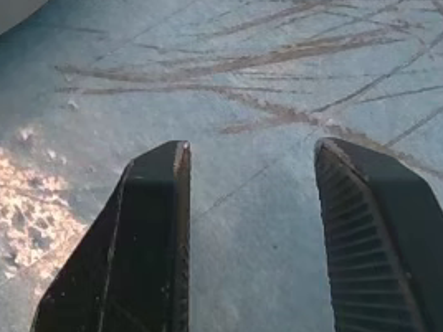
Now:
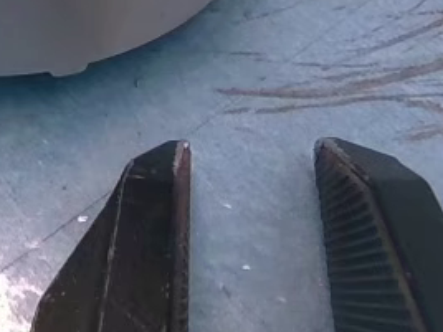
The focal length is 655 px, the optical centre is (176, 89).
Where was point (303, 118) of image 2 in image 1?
[127, 101]
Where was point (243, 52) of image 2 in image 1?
[88, 28]
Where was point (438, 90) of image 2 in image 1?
[262, 84]
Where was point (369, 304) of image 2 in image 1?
on the gripper
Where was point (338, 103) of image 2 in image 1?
[163, 90]
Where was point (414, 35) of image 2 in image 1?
[257, 24]
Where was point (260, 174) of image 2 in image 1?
[72, 154]
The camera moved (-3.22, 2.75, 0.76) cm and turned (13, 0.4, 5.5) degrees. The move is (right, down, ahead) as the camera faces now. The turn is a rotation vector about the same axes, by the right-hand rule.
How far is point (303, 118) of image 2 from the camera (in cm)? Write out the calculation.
Same point in image 1: (127, 101)
Lens distortion: small
With the camera's turn undone = (127, 101) rotated by (-13, -0.4, -5.5) degrees = (130, 258)
Disparity in x = 130 - 303 = -173 px
Pixels from centre = 130 - 176 = -46 px
Depth = (focal length * move right - pixels from centre * move ahead) / disparity = (655 * (-3.22) - (-46) * 0.76) / (-173) = (-2109.1 - (-34.96)) / (-173) = -2074.14 / (-173) = 12.0 cm
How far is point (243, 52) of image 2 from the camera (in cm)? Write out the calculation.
Same point in image 1: (88, 28)
Lens distortion: small
With the camera's turn undone = (88, 28) rotated by (-13, -0.4, -5.5) degrees = (84, 186)
Disparity in x = 84 - 243 = -159 px
Pixels from centre = 84 - 176 = -92 px
Depth = (focal length * move right - pixels from centre * move ahead) / disparity = (655 * (-3.22) - (-92) * 0.76) / (-159) = (-2109.1 - (-69.92)) / (-159) = -2039.18 / (-159) = 12.8 cm
